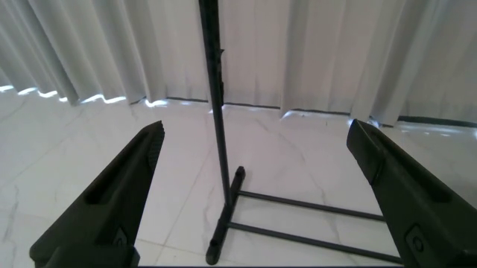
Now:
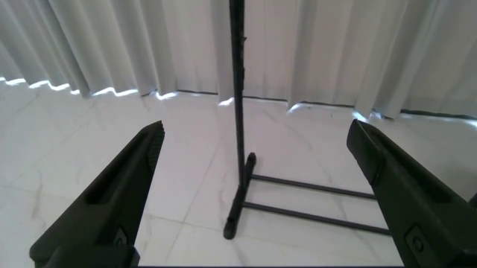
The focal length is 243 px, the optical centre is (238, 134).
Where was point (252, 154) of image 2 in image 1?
[240, 168]
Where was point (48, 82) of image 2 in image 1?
[36, 89]
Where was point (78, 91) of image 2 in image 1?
[66, 99]
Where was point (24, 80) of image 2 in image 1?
[12, 87]
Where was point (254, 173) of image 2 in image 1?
[242, 189]
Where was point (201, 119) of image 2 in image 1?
[190, 129]
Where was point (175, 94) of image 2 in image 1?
[165, 102]
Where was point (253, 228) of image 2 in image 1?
[239, 252]
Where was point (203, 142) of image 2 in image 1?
[190, 154]
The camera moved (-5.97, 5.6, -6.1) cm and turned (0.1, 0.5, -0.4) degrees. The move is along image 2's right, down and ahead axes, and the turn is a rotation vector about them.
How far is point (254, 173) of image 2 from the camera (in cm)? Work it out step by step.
In image 1: (242, 189)
Lens distortion: small
Corrected for the turn = (242, 189) rotated by (-0.1, -0.5, 0.4) degrees = (239, 189)
Shift in y = 189 - 173 = 16 px
Pixels from centre = 189 - 134 = 55 px
Depth = (focal length · move down - pixels from centre · move ahead) / shift = (243 · 5.6 - 55 · (-6.1)) / 16 = (1360.8 - (-335.5)) / 16 = 1696.3 / 16 = 106.0 cm
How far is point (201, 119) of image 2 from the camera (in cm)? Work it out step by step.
In image 1: (190, 129)
Lens distortion: small
Corrected for the turn = (190, 129) rotated by (-0.1, -0.5, 0.4) degrees = (188, 129)
Shift in x = 188 - 201 = -13 px
Pixels from centre = 188 - 238 = -50 px
Depth = (focal length · move right - pixels from centre · move ahead) / shift = (243 · (-5.97) - (-50) · (-6.1)) / (-13) = (-1450.71 - 305) / (-13) = -1755.71 / (-13) = 135.1 cm
